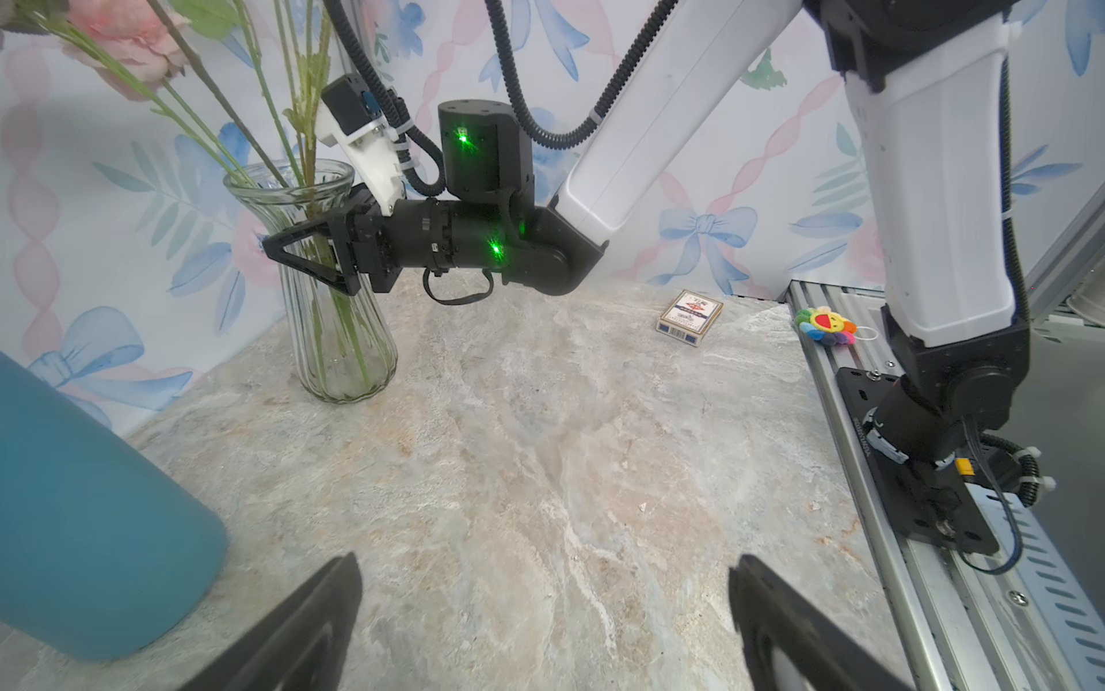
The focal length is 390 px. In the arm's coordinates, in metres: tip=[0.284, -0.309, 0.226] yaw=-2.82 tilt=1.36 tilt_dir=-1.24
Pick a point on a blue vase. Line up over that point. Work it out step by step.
Blue vase: pixel (113, 545)
Where the gripper would land: below the picture
Error right in the picture ≈ -0.262 m
Error up in the picture ≈ 0.075 m
Picture right, in the arm's axes = (cos(yaw), sin(yaw)) = (cos(-2.82), sin(-2.82)) = (-0.949, -0.316)
Picture up, in the arm's axes = (-sin(yaw), cos(yaw)) = (0.316, -0.949)
Move = error right × picture right + error up × picture up = -0.262 × (-0.949, -0.316) + 0.075 × (0.316, -0.949) = (0.272, 0.012) m
Target = tip + move = (0.284, -0.309) + (0.272, 0.012) = (0.556, -0.297) m
Distance to move = √(0.272² + 0.012²) = 0.272 m
Lined up already (within 0.02 m)? 0.272 ≥ 0.02, so no
